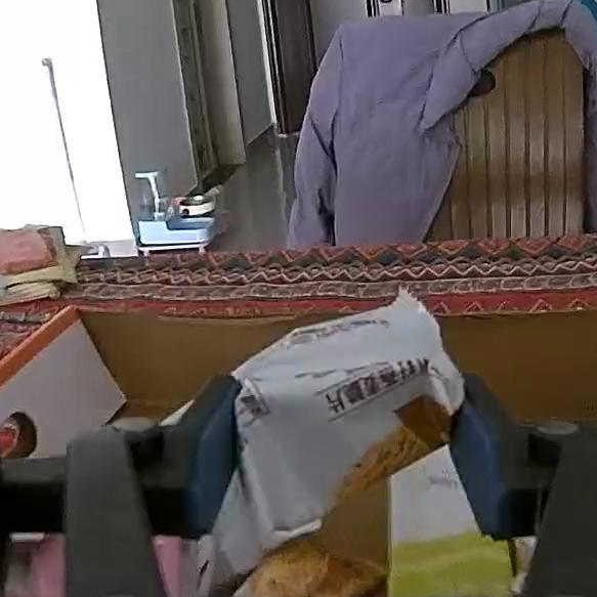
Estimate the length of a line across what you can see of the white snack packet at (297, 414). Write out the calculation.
Physical size ≈ 3.1 cm
Endpoints: (250, 358), (357, 484)
Size in pixels = √((357 − 250)² + (484 − 358)²) = 165 px
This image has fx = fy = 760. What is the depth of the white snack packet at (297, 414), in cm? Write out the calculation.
Depth = focal length × physical size ÷ size in pixels = 760 × 3.1 ÷ 165 = 14.3 cm
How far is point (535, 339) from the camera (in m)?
0.38
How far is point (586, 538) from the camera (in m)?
0.07
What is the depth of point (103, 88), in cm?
276.8
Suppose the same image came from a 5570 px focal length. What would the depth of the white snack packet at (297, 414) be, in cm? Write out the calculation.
Depth = focal length × physical size ÷ size in pixels = 5570 × 3.1 ÷ 165 = 104.6 cm
